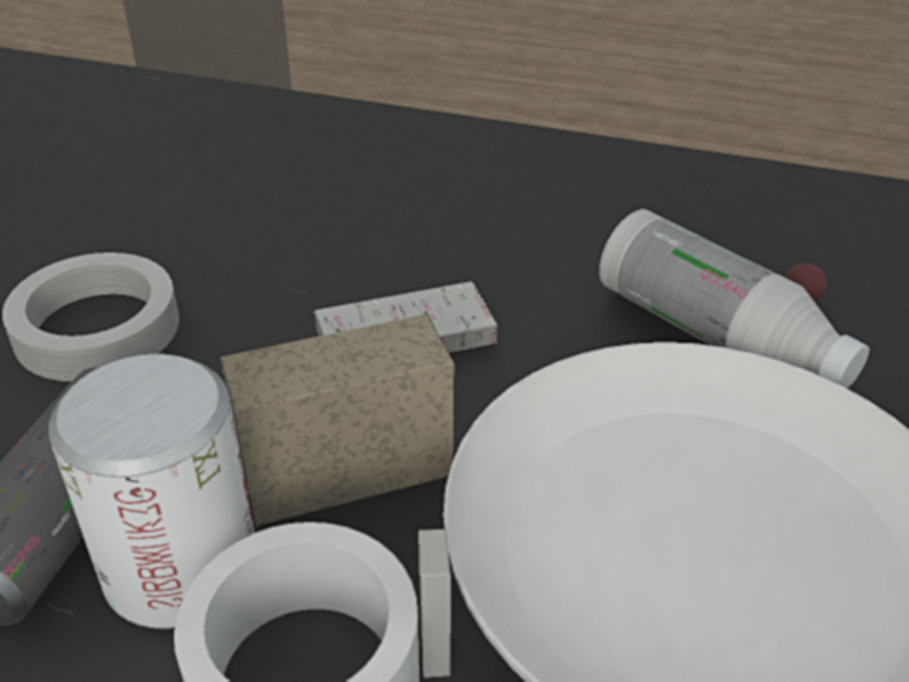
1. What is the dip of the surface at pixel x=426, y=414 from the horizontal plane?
around 90°
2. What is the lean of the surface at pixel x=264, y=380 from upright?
around 90°
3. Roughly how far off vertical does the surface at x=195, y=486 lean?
around 0°
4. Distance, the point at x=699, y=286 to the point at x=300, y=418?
around 26 centimetres
